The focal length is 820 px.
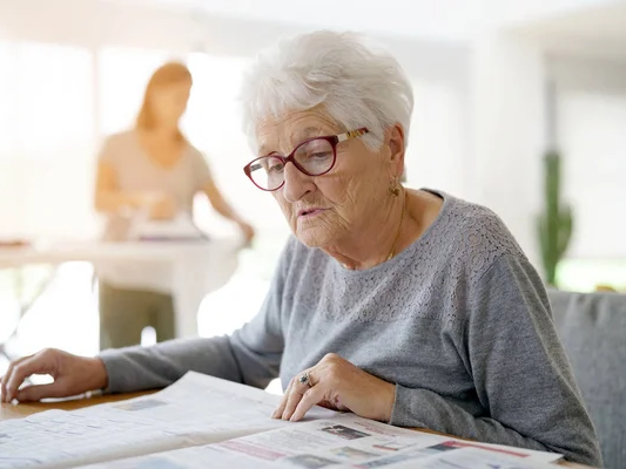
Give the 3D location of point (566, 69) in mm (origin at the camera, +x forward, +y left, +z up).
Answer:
(7747, -2384, 1551)

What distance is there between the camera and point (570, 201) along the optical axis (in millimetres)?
7822

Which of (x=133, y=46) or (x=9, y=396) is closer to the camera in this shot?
(x=9, y=396)

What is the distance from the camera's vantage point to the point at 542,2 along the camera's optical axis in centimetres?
656

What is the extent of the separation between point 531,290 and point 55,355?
0.69 metres

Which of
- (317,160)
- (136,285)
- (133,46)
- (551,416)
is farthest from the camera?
(133,46)

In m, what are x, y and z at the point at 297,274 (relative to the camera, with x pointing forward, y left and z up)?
(1.36, 0.03, -0.07)

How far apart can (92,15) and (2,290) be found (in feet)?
6.47

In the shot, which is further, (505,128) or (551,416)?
(505,128)

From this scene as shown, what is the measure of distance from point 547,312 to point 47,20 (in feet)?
15.5

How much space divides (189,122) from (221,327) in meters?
1.40

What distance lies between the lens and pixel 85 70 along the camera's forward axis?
5216 mm

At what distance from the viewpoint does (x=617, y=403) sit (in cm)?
124

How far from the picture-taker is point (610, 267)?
855 cm

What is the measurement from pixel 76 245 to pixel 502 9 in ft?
15.1

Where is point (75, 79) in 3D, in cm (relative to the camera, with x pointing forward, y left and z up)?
(520, 150, 98)

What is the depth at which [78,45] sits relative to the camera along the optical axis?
5.20 m

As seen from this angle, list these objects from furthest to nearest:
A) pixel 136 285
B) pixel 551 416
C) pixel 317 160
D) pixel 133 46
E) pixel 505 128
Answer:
pixel 505 128
pixel 133 46
pixel 136 285
pixel 317 160
pixel 551 416

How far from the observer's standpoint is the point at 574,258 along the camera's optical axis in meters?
8.11

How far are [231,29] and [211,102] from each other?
668 millimetres

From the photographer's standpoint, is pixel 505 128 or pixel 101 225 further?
pixel 505 128

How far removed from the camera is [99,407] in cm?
109

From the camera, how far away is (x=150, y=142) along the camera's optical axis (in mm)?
3688
